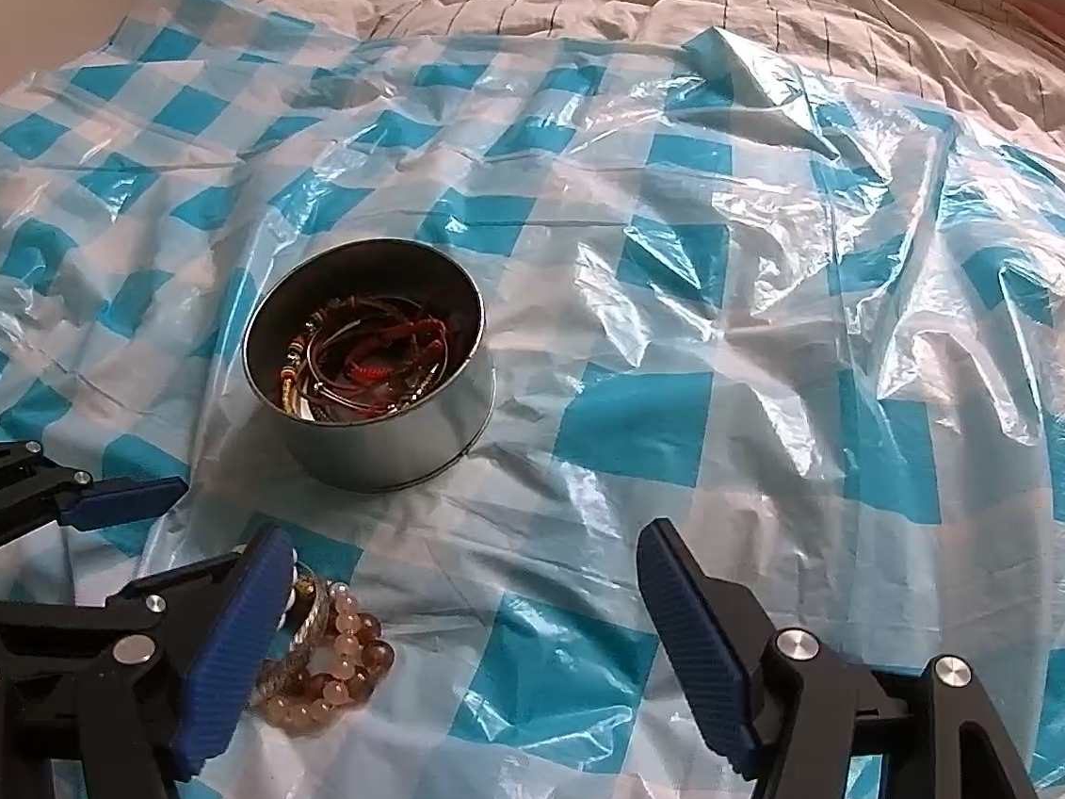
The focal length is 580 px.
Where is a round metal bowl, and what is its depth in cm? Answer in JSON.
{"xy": [380, 453], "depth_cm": 21.1}
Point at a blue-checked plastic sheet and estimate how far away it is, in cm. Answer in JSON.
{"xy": [904, 364], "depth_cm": 20.1}
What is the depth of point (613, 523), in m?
0.198
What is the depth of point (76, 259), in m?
0.338
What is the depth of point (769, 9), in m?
0.438
